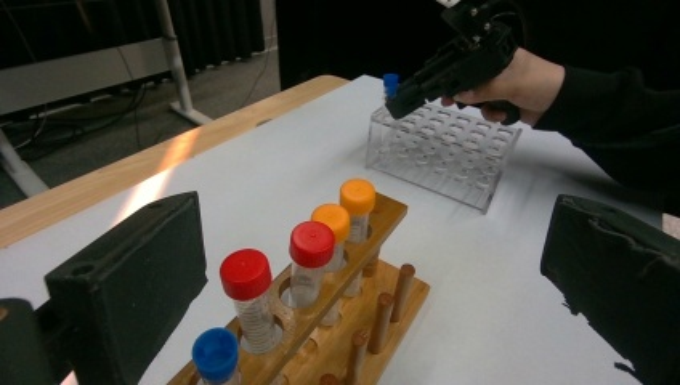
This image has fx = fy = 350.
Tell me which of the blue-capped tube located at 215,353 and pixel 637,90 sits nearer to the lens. the blue-capped tube located at 215,353
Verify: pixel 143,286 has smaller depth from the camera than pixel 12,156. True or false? true
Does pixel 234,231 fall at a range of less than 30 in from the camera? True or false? true
